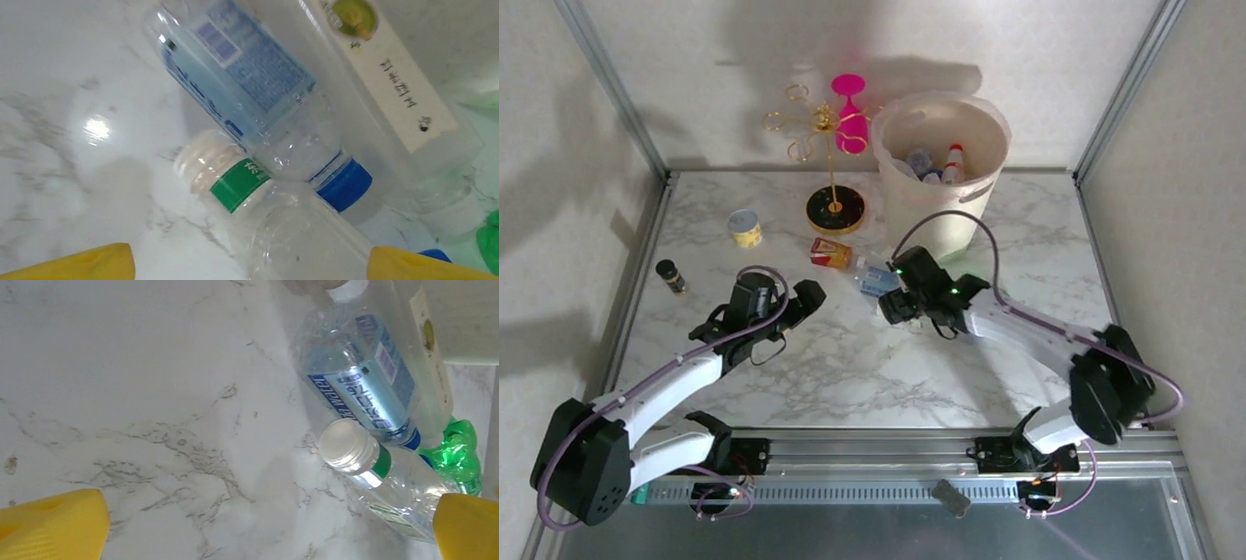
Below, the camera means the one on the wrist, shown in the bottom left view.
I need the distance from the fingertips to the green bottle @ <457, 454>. 36.2 cm
